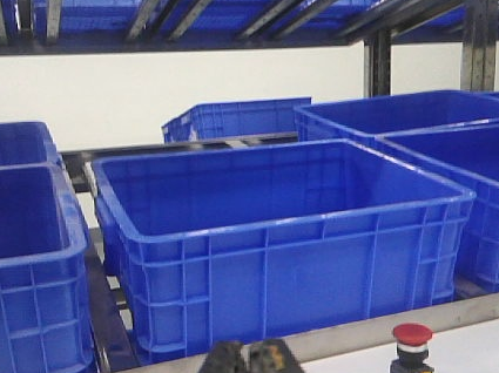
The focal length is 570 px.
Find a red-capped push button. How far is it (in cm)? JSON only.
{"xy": [412, 334], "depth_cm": 57.3}
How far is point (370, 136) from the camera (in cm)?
99.7
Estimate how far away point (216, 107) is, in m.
1.955
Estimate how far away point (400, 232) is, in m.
0.681
